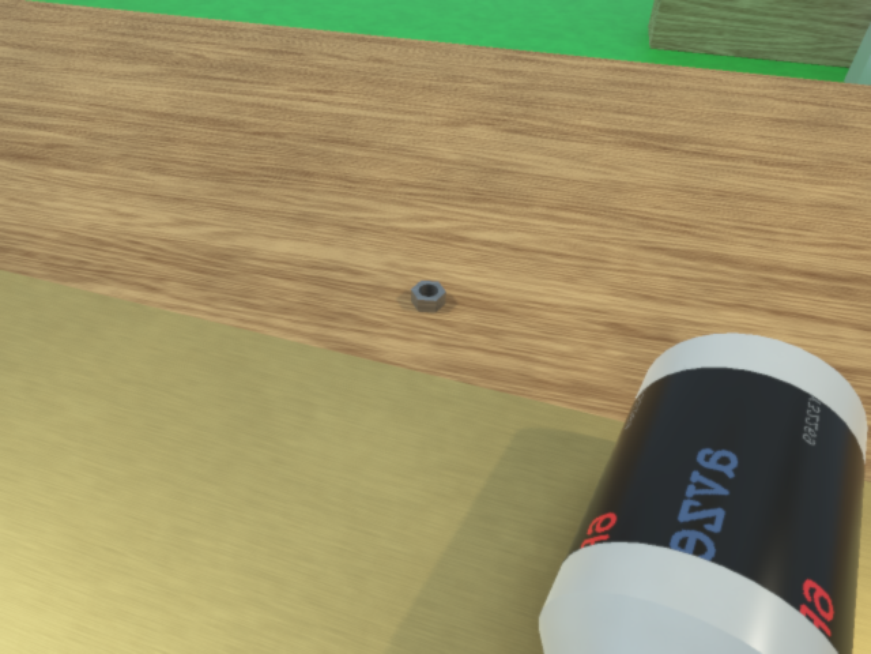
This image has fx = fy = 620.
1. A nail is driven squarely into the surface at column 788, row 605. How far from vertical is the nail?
22°
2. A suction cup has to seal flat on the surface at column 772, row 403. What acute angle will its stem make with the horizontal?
88°
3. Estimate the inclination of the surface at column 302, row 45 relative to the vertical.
90°
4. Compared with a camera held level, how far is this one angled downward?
42°
